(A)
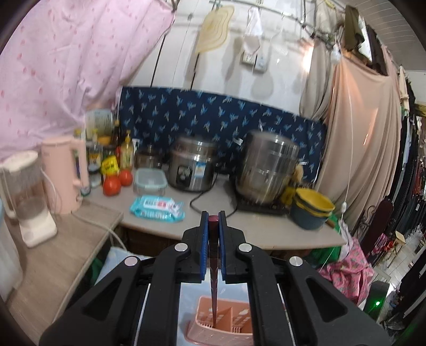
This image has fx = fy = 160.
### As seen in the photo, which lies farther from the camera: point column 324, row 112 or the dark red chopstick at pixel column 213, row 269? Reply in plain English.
It would be point column 324, row 112.

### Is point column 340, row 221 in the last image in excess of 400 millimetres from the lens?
Yes.

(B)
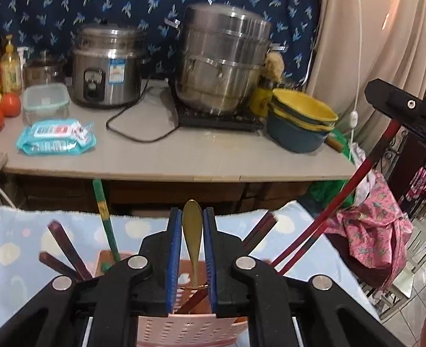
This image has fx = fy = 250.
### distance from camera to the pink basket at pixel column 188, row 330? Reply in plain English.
227 millimetres or so.

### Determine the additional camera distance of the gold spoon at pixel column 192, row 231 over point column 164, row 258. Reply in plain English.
By about 39 millimetres.

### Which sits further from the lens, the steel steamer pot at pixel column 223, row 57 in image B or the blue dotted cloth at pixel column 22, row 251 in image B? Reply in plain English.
Farther: the steel steamer pot

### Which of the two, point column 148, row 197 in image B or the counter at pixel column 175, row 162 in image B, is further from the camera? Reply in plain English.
Point column 148, row 197 in image B lies farther out.

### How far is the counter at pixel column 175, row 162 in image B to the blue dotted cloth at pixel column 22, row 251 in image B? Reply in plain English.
About 393 millimetres, straight-line.

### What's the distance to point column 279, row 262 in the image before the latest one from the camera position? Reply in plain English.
The depth is 67 millimetres.

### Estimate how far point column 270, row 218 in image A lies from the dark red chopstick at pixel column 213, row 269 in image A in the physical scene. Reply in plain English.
My estimate is 697 millimetres.

